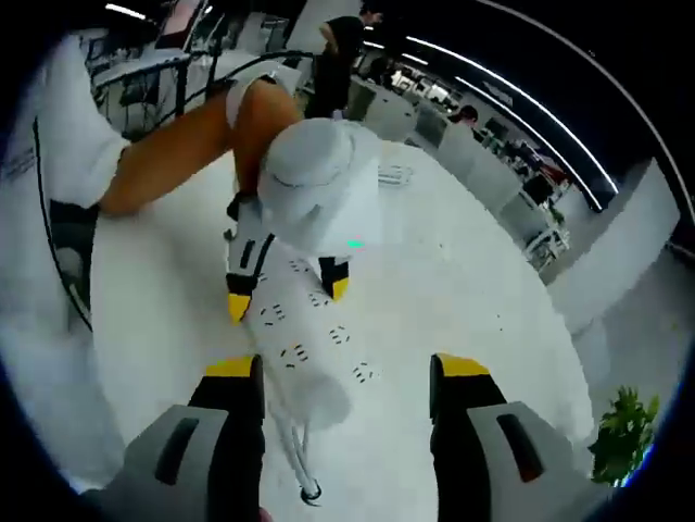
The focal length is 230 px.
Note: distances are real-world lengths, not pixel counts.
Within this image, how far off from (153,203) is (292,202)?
30.2cm

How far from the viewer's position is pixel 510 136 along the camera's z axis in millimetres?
3377

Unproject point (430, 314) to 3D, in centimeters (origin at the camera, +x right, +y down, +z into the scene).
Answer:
(12.8, 8.4, 33.0)

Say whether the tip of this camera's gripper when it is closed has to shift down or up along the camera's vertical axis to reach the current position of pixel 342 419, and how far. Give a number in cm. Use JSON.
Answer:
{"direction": "down", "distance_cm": 10.5}

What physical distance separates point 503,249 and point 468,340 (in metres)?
0.494

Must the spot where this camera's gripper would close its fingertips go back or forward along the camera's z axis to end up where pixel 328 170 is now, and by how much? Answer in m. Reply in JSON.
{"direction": "back", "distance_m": 0.031}

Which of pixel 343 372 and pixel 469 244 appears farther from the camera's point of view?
pixel 469 244

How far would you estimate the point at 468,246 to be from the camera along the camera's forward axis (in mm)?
529

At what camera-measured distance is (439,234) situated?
497 millimetres

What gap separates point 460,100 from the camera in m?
3.662

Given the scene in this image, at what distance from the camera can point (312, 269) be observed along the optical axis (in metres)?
0.271

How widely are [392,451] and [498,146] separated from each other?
211.66 inches

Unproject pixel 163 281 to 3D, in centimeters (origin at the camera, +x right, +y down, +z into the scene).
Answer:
(-20.6, 2.3, 19.6)

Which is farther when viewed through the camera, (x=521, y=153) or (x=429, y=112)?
(x=521, y=153)

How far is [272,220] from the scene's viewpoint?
0.388 feet

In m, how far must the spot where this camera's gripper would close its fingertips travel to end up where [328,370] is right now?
0.109

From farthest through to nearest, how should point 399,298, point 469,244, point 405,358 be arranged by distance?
point 469,244 > point 399,298 > point 405,358

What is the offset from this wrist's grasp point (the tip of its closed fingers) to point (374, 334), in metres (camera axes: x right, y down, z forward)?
(0.022, 0.035, 0.142)

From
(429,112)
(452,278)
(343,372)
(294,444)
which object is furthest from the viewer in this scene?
(429,112)

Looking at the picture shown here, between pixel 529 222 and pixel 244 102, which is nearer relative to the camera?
pixel 244 102

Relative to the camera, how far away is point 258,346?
20.7cm

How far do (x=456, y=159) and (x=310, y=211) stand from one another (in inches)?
47.84

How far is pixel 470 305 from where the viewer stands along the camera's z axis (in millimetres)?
389

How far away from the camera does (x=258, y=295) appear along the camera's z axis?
21.9 centimetres

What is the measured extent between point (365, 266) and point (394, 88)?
4.922m

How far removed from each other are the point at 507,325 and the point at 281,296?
0.473 meters

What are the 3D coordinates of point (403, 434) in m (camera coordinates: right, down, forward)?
(0.064, 0.198, 0.200)
